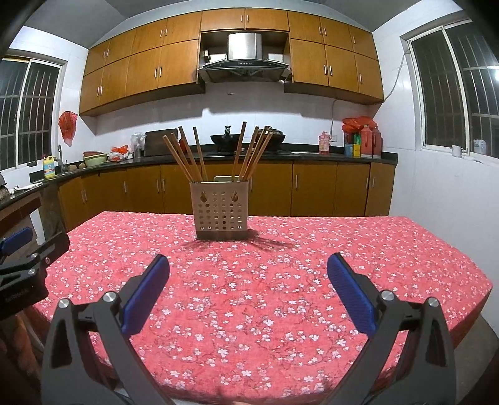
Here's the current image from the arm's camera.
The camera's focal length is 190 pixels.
Q: Find the depth of the range hood. In cm, please. Reply in plain English.
A: Looks like 141.3 centimetres.
Q: Find the depth of the utensil holder. In cm, please. Reply in plain English.
A: Looks like 43.2 centimetres.
Q: The utensil holder — how wide is it in reality (cm)? Reply in plain English.
A: Roughly 12.8 centimetres.
